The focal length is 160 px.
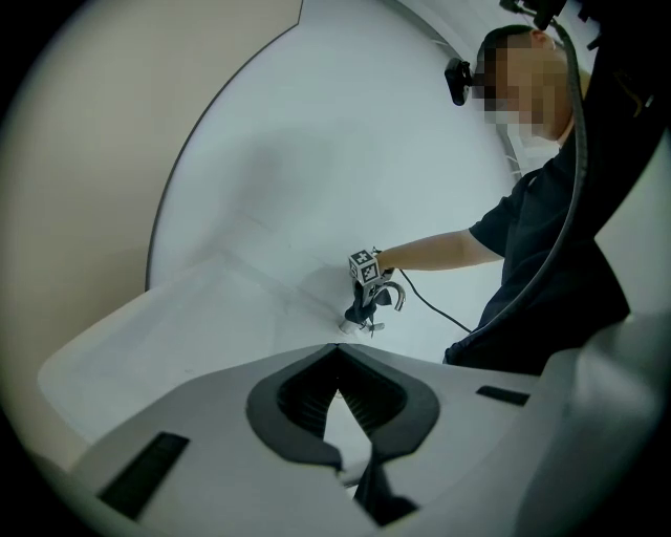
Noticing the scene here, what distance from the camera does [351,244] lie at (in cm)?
57.4

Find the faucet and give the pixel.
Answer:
[399,293]

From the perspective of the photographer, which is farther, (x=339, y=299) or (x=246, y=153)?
(x=339, y=299)

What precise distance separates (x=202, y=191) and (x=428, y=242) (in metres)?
0.699

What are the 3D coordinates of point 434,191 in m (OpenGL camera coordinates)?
(0.464, 0.350, -0.639)

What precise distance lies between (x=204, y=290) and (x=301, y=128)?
58.8 cm

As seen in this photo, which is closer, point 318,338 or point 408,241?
point 318,338

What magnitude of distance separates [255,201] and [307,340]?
1.506 feet

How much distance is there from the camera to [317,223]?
20.40 inches

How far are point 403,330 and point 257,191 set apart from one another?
2.934ft

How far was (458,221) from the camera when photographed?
733mm

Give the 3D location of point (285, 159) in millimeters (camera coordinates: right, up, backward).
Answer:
(-160, 335, -436)

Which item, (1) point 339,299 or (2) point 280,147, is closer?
(2) point 280,147

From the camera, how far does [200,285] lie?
0.377 metres

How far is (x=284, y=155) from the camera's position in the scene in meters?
0.432

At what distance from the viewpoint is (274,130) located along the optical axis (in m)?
0.398

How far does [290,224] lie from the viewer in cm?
49.2

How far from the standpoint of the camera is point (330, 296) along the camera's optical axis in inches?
23.42
